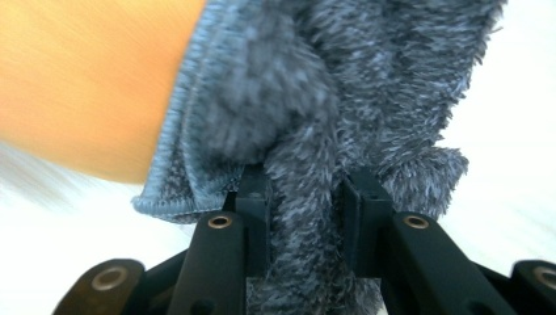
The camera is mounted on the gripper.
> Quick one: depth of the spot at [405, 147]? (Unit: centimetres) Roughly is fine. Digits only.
9
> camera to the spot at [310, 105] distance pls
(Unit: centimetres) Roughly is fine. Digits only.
8
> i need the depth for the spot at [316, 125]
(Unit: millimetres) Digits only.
78
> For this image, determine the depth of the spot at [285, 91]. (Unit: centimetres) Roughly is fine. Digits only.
7
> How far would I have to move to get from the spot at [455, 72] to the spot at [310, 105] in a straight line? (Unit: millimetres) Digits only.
43
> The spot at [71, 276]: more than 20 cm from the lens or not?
no
